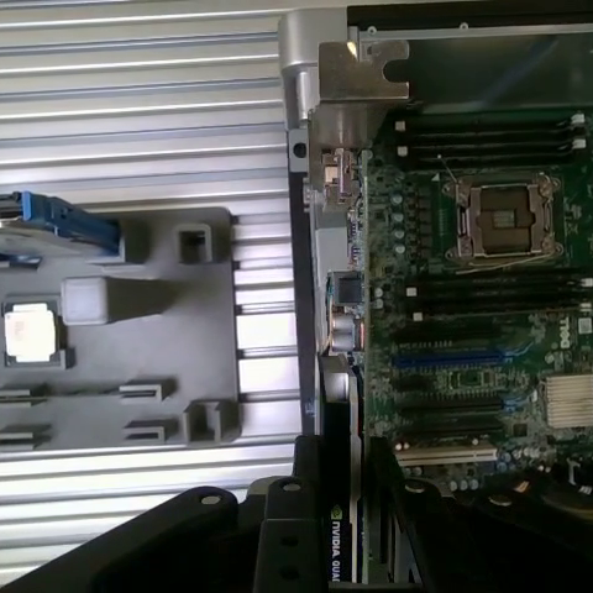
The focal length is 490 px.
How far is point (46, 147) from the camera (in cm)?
42.8
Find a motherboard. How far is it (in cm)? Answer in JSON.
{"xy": [512, 234], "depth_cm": 41.0}
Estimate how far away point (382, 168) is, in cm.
40.9
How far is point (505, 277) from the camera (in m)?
0.411
